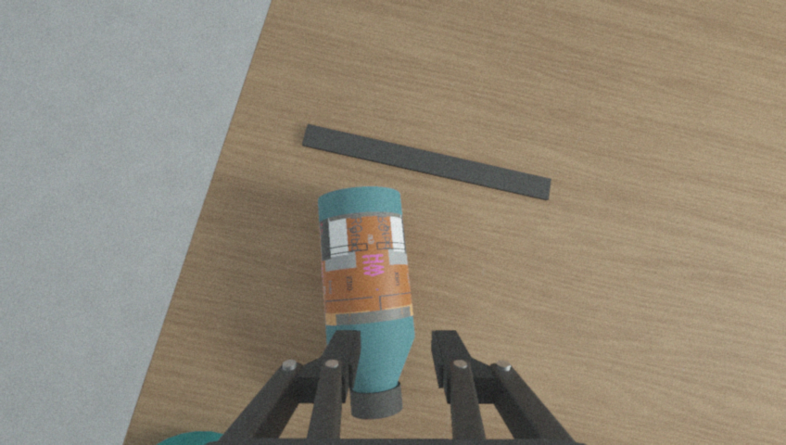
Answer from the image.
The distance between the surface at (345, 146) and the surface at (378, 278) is 11.0 cm.
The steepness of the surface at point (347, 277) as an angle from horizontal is 23 degrees.
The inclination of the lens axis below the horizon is 79 degrees.
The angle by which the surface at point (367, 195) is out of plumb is 80 degrees.
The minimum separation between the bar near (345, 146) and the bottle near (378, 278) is 3.0 cm.
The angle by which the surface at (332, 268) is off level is 46 degrees.
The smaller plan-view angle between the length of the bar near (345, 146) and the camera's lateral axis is 12 degrees.
